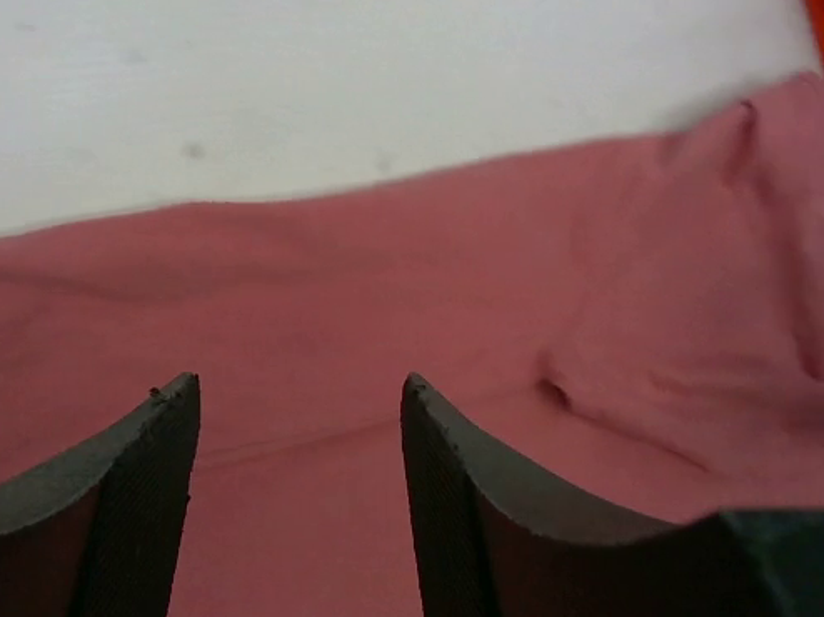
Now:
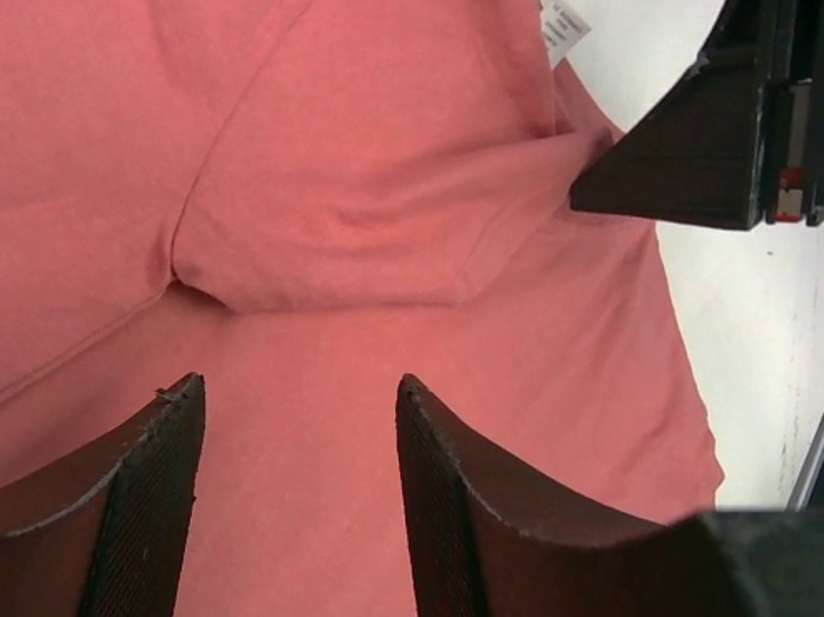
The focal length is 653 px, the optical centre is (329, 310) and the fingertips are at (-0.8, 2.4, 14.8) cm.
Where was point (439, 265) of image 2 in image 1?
[708, 437]
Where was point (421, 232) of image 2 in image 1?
[702, 409]
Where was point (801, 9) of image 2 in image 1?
out of view
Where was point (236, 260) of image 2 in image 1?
[582, 379]
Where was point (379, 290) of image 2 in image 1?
[663, 436]
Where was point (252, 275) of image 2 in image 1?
[590, 392]
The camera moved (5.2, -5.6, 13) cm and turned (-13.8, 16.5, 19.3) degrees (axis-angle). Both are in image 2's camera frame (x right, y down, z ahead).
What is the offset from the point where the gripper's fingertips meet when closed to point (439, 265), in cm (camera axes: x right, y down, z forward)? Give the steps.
Match in image 1: (708, 437)
Lens distortion: small
Corrected for the turn = (708, 437) rotated by (13.8, -16.5, -19.3) degrees = (483, 187)
Parallax in y = 187 − 265 = -78 px
Pixels from centre = 187 − 310 = -123 px
Depth = (focal length × move down − pixels from centre × move ahead) ÷ parallax = (653 × (-5.6) − (-123) × 13) ÷ (-78) = (-3656.8 − (-1599)) ÷ (-78) = -2057.8 ÷ (-78) = 26.4 cm
Right of the camera = (x − centre x) × depth ÷ focal length = (439 − 329) × 26.4 ÷ 653 = 4.4 cm
Down from the camera = (y − centre y) × depth ÷ focal length = (265 − 310) × 26.4 ÷ 653 = -1.8 cm
Offset = (right, down, depth) − fingertips = (4.4, -1.8, 26.4) − (-0.8, 2.4, 14.8) = (5.2, -4.2, 11.6) cm
Would closing now pinch that exact spot? no
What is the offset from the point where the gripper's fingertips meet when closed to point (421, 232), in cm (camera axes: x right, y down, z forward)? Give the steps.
Match in image 1: (702, 409)
Lens distortion: small
Corrected for the turn = (702, 409) rotated by (13.8, -16.5, -19.3) degrees = (473, 164)
Parallax in y = 164 − 232 = -68 px
Pixels from centre = 164 − 310 = -146 px
Depth = (focal length × move down − pixels from centre × move ahead) ÷ parallax = (653 × (-5.6) − (-146) × 13) ÷ (-68) = (-3656.8 − (-1898)) ÷ (-68) = -1758.8 ÷ (-68) = 25.9 cm
Right of the camera = (x − centre x) × depth ÷ focal length = (421 − 329) × 25.9 ÷ 653 = 3.6 cm
Down from the camera = (y − centre y) × depth ÷ focal length = (232 − 310) × 25.9 ÷ 653 = -3.1 cm
Offset = (right, down, depth) − fingertips = (3.6, -3.1, 25.9) − (-0.8, 2.4, 14.8) = (4.4, -5.5, 11.1) cm
Would closing now pinch that exact spot? no
